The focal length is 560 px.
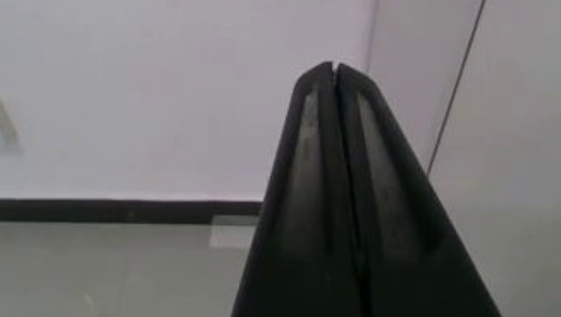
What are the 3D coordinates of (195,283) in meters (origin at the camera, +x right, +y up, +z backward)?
(-0.142, -0.204, -0.965)

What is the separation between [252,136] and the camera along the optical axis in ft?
2.79

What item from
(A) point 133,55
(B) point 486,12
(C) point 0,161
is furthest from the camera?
(C) point 0,161

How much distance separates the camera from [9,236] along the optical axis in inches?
39.85

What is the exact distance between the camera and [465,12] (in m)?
0.34

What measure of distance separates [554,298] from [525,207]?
233mm

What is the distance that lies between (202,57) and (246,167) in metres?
0.24

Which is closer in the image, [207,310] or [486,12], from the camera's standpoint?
[486,12]

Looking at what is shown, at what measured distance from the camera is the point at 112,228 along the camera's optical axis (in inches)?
40.31

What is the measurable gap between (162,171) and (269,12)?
1.189 ft

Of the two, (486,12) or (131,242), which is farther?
(131,242)

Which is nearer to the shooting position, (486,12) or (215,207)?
(486,12)

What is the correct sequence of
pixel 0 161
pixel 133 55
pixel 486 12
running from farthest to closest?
pixel 0 161 > pixel 133 55 > pixel 486 12

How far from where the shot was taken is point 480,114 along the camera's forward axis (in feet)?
1.29

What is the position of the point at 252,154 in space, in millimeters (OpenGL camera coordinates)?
(-44, 9, -881)

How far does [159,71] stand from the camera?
2.451ft

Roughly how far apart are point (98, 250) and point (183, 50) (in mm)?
446

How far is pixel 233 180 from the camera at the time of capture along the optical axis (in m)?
0.93

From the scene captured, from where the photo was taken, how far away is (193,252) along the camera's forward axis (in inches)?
39.22

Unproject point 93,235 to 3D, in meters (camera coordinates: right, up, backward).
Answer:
(-0.328, -0.132, -1.014)

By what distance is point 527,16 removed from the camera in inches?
12.77

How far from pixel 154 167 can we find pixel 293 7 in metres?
0.38

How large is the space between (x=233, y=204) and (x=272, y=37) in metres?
0.37
